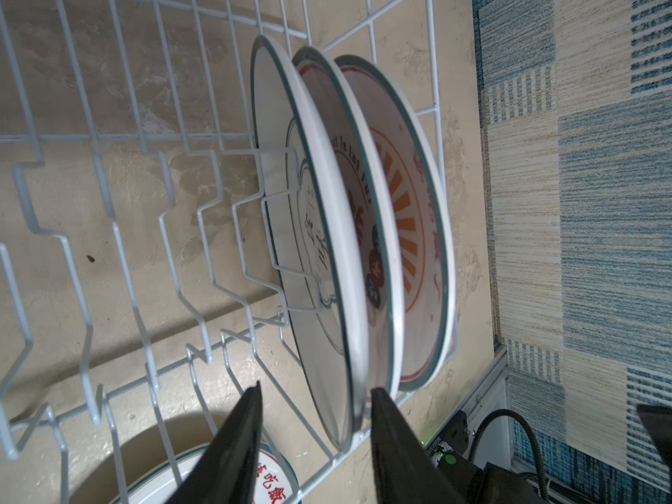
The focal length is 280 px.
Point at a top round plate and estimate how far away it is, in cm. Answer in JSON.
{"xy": [406, 156], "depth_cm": 11.9}
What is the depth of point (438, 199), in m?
0.105
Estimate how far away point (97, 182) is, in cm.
18.8
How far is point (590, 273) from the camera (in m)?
0.490
